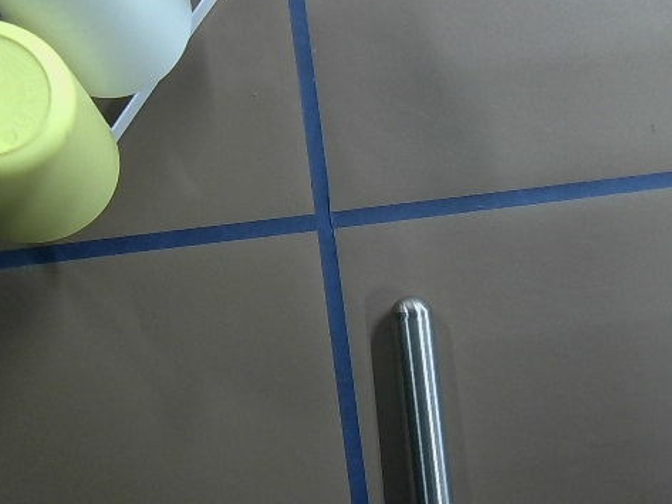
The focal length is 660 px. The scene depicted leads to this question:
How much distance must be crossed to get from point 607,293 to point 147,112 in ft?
0.946

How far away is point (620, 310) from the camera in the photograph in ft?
1.260

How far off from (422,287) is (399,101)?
0.362 feet

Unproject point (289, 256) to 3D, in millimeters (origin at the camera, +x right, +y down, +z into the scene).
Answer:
(-27, 3, 382)

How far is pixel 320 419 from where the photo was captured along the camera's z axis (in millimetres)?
375

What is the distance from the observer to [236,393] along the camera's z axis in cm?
37.5

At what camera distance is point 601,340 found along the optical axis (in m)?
0.383

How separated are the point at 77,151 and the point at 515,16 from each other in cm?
27.0

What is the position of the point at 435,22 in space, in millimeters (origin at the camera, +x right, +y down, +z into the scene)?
(59, -137, 394)

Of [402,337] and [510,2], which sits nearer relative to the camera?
[402,337]

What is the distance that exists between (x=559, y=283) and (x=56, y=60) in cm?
28.6

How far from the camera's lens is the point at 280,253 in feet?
1.254

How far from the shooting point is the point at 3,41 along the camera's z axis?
0.753 ft

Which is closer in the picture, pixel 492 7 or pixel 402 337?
pixel 402 337

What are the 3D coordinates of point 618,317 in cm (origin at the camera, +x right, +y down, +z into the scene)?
(16.7, 3.9, 38.4)

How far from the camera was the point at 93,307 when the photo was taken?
37.7 centimetres

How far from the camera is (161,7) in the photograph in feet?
0.919

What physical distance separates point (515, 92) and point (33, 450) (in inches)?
13.50

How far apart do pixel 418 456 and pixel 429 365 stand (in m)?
0.050

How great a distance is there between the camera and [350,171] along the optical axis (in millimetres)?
387
